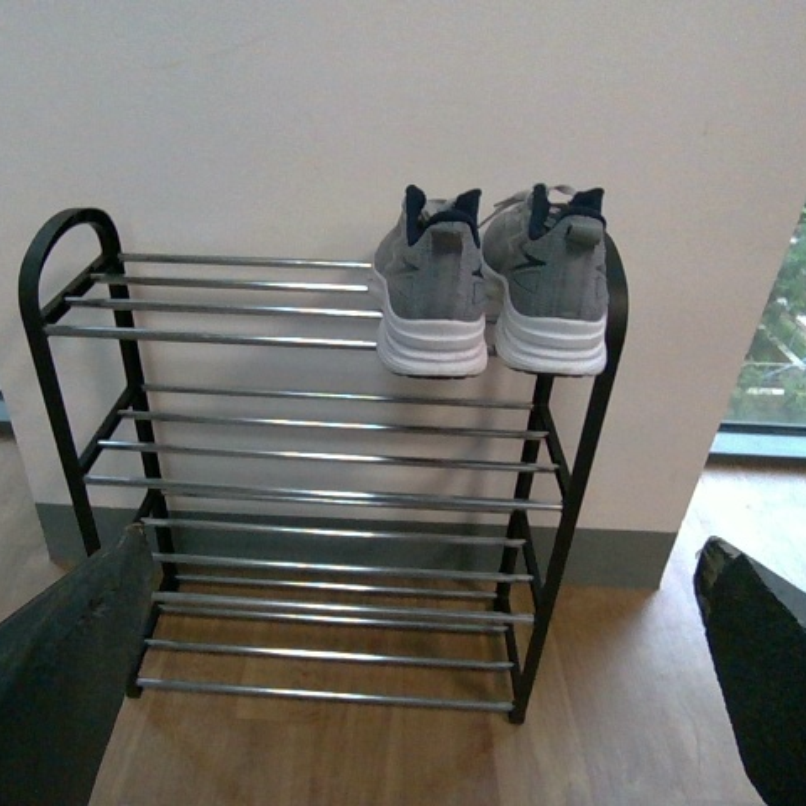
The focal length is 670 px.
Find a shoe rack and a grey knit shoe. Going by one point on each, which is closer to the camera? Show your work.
Shoe rack: at (420, 588), depth ≈ 92.6 cm
Grey knit shoe: at (429, 261), depth ≈ 45.9 cm
Depths: 45.9 < 92.6
Closer to the camera: grey knit shoe
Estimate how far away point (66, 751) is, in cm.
7.7
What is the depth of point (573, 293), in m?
0.454
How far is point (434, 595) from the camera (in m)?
0.898
